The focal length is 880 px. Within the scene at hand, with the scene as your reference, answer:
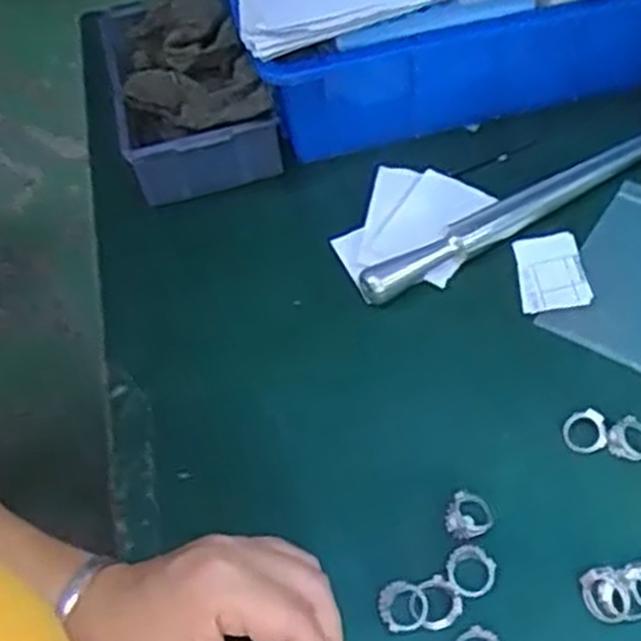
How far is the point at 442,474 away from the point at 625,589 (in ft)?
0.329

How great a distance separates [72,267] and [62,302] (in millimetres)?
66

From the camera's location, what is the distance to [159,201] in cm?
57.8

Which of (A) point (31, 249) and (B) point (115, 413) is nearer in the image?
(B) point (115, 413)

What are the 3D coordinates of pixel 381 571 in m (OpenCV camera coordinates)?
(0.029, 0.117, 0.412)

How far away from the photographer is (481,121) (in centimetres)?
58.4

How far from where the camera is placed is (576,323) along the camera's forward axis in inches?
19.07

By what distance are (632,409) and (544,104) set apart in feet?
0.763

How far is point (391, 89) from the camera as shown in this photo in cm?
54.2

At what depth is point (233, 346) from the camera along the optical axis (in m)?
0.509

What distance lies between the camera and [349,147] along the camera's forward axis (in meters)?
0.580

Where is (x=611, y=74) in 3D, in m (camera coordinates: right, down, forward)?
(0.189, -0.161, 0.560)

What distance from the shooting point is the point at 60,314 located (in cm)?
156.9

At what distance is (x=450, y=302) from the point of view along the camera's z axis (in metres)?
0.505

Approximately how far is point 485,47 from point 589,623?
32.8 centimetres

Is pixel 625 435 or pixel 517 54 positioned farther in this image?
pixel 517 54

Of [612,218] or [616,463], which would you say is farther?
[612,218]

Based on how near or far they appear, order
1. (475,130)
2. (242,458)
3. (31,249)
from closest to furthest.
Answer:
1. (242,458)
2. (475,130)
3. (31,249)

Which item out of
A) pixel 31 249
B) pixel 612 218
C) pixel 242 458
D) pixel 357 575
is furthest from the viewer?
pixel 31 249

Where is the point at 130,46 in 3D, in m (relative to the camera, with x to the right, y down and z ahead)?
(-0.132, -0.191, 0.614)

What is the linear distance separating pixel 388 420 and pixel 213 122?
21.5 centimetres

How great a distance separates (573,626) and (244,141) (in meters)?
0.334

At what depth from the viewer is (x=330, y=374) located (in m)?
0.488
